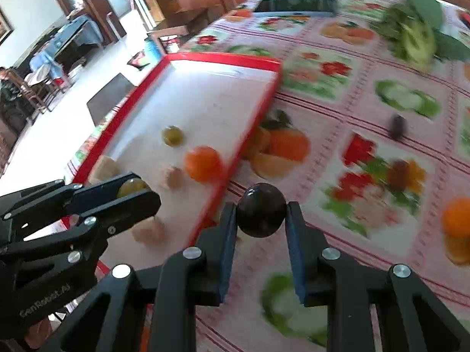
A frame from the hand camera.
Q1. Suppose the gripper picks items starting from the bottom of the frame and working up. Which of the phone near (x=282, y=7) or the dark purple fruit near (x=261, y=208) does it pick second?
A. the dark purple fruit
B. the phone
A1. B

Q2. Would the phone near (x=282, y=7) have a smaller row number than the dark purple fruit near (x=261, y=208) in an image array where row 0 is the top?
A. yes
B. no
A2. A

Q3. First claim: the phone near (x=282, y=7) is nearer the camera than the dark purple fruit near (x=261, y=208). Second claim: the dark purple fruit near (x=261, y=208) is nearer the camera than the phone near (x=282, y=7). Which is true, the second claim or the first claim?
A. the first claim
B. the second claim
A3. B

